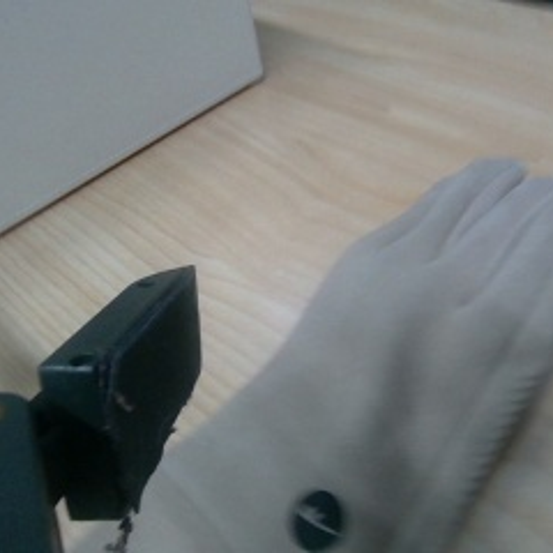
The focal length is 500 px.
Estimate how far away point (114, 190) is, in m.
0.282
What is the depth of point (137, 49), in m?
0.274
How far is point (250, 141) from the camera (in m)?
0.303
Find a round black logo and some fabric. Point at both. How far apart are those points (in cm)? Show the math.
Round black logo: pixel (316, 512), depth ~ 16.0 cm
Fabric: pixel (337, 464), depth ~ 17.0 cm
Gap across the image ~ 1.4 cm
Depth gap = 17.0 - 16.0 = 1.0 cm
Distance = sqrt(gap across the image**2 + depth gap**2) = sqrt(1.4**2 + 1.0**2) = 1.7 cm
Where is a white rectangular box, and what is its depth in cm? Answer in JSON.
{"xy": [12, 93], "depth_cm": 23.8}
